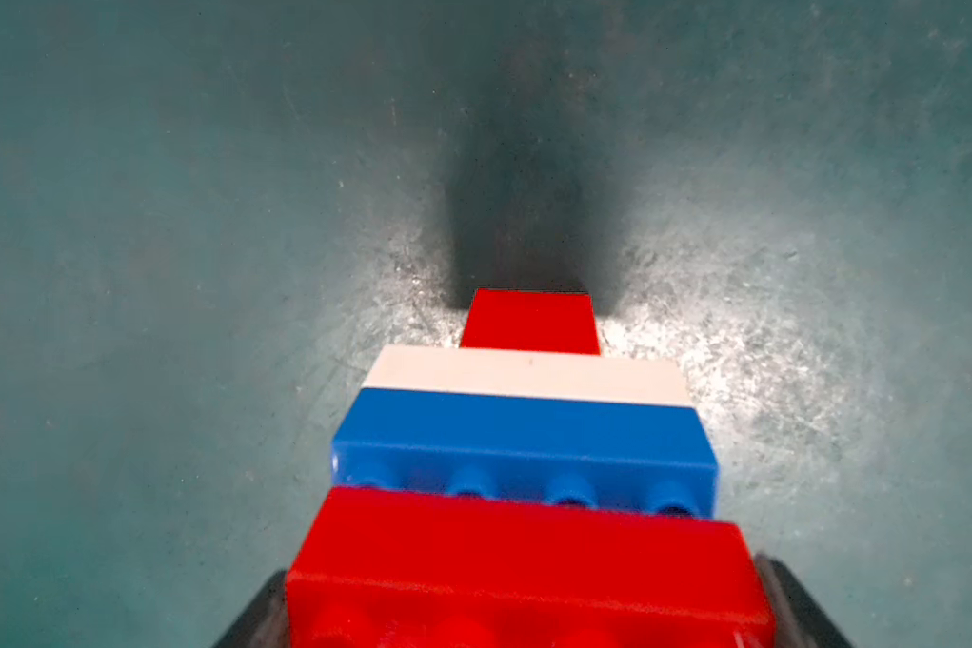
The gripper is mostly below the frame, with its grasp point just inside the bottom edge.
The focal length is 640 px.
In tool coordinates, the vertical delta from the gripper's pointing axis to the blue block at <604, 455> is 1.8 centimeters up.
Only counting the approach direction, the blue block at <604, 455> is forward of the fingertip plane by 1.2 centimeters.
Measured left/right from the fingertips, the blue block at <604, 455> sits 1.3 centimeters to the right.
